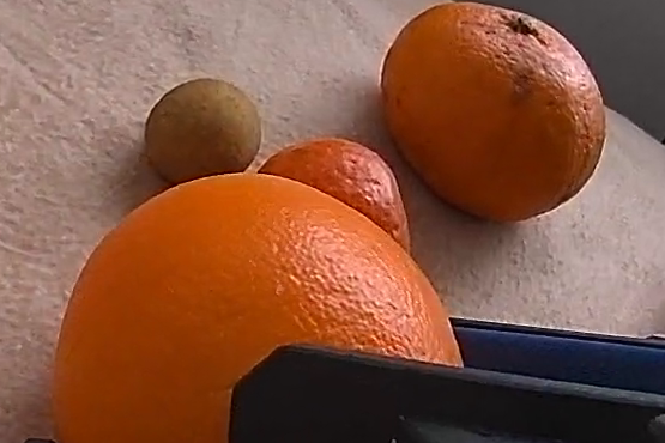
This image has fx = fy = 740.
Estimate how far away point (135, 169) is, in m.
0.172
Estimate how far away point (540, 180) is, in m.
0.201
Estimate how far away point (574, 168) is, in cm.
20.3
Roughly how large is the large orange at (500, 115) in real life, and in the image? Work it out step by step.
True size ≈ 7.1 cm
Endpoints: (407, 23), (577, 192)
Size in the image = √((577 − 407)² + (192 − 23)²) = 240 px
